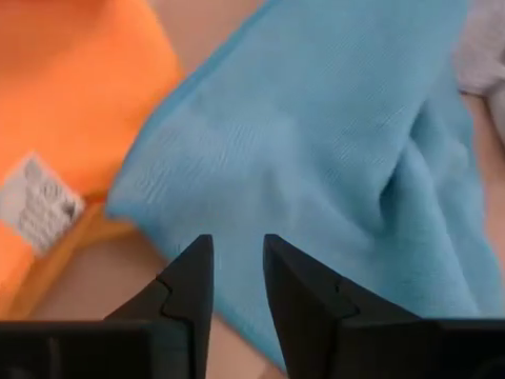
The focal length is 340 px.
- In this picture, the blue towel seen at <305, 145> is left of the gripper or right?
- right
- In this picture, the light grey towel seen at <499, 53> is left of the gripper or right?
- right
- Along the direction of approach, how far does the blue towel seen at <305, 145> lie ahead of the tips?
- 0.072 m
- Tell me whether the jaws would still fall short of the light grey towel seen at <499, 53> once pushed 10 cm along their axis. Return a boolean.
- true
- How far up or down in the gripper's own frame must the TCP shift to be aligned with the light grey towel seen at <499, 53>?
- up 0.069 m
